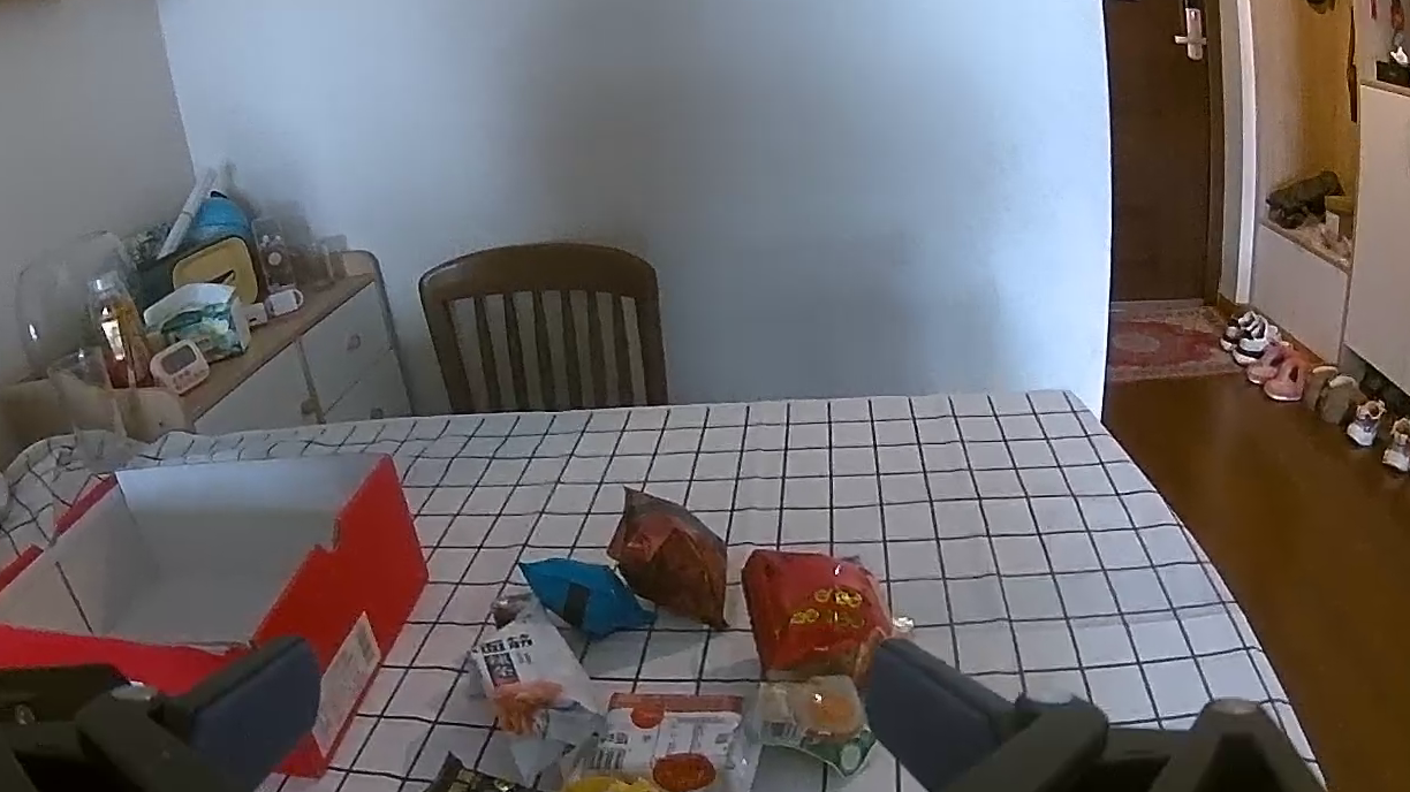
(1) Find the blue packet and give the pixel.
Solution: column 586, row 594
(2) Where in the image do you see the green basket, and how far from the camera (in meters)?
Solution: No green basket in view, so I can't say.
